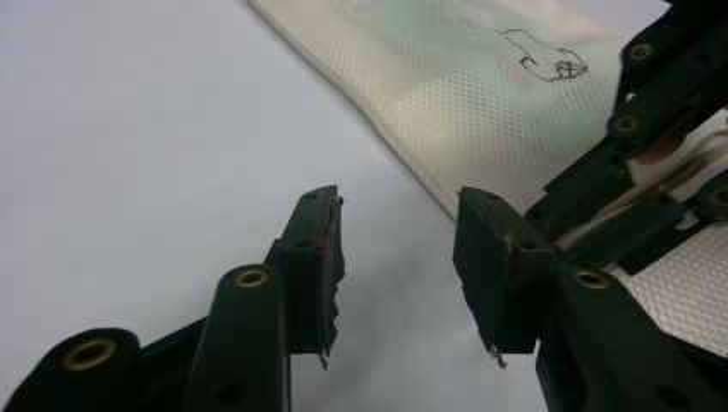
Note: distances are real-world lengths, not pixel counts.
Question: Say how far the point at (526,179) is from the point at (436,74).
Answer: 90 mm

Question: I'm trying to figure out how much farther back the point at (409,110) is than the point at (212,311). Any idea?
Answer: 158 mm

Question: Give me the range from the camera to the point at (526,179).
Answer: 199 mm

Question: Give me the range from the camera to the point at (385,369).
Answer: 128 mm

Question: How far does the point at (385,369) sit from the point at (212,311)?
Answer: 83 mm

